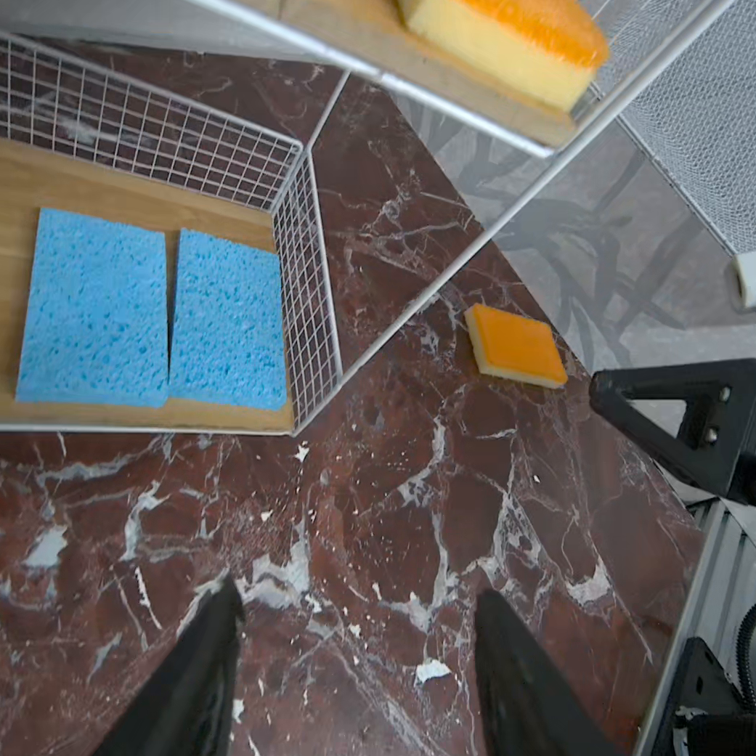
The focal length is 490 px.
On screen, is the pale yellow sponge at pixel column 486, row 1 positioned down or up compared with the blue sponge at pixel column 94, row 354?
up
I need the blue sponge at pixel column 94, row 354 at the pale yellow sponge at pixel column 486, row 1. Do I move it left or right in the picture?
right
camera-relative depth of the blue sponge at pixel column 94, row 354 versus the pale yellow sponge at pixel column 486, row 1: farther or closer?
farther
